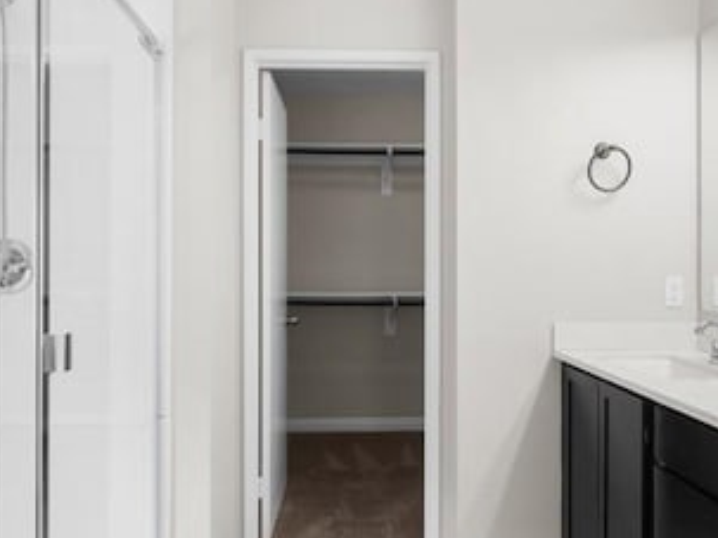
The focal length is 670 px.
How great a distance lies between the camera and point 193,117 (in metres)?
2.30

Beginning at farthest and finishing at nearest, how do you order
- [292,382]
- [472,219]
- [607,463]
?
[292,382] → [472,219] → [607,463]

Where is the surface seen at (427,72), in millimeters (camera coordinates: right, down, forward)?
(288, -826, 2812)

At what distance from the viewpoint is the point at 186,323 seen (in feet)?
7.58

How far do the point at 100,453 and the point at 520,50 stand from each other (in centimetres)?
207

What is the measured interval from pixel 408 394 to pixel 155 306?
9.75 ft

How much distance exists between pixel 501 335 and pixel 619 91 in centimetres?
107

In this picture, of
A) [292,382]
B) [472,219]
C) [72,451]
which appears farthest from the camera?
[292,382]

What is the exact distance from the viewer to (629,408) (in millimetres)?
2037

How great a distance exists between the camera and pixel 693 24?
2.66 meters

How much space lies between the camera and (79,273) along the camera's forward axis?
66.6 inches

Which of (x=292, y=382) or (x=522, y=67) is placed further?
(x=292, y=382)

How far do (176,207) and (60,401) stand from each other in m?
0.87

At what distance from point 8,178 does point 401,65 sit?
189 cm

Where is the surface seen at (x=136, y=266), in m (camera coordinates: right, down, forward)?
(-0.69, -0.01, 2.08)

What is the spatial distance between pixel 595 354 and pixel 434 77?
4.25 feet

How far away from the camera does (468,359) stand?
103 inches

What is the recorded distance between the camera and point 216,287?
2413mm

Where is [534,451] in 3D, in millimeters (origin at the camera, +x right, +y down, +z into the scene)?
(692, 720, 2653)

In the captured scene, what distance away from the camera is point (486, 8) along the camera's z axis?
2.63 meters

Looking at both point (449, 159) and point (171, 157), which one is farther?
point (449, 159)

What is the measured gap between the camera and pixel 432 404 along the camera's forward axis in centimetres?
282

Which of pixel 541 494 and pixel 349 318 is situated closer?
pixel 541 494
